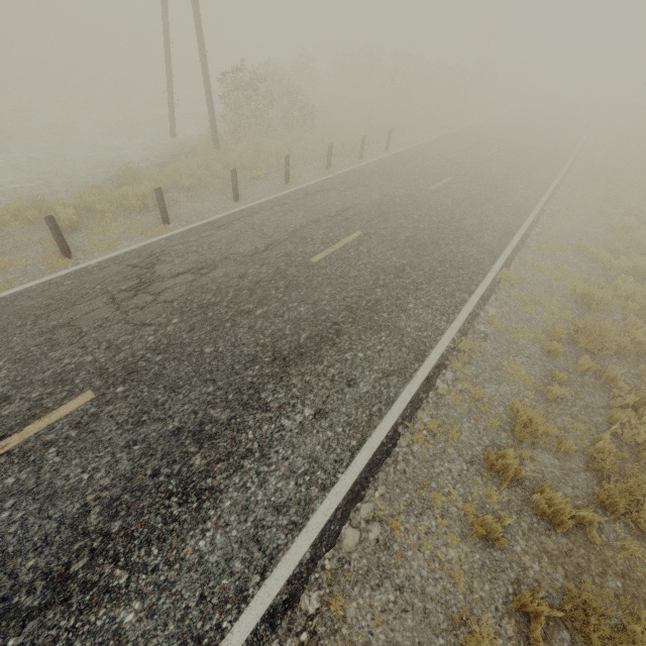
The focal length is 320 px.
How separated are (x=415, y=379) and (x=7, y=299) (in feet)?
25.8

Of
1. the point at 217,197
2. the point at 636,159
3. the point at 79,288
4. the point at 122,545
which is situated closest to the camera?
the point at 122,545

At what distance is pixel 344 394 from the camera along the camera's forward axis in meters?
5.29

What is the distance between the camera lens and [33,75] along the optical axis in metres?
27.2

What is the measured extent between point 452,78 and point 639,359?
34083 millimetres

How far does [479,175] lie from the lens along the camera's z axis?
14531mm

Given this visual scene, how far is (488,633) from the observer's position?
10.7ft

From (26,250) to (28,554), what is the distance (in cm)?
724

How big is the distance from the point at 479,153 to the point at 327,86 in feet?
73.1

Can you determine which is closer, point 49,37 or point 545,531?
point 545,531

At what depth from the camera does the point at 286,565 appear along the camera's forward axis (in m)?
3.60

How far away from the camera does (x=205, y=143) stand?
1432 centimetres

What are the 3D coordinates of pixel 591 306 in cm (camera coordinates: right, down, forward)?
(665, -41, 798)

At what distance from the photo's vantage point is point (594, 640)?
321cm

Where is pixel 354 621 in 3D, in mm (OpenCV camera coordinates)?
(338, 3167, 3430)

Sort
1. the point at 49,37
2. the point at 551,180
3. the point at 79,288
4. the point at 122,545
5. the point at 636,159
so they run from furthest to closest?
the point at 49,37
the point at 636,159
the point at 551,180
the point at 79,288
the point at 122,545

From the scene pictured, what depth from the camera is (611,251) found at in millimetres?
10398

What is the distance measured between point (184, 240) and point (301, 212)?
143 inches

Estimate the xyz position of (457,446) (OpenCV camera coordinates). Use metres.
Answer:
(2.09, 1.92, 5.01)

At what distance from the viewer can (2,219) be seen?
8422mm

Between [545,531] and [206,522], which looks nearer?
[206,522]

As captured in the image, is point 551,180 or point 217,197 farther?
point 551,180
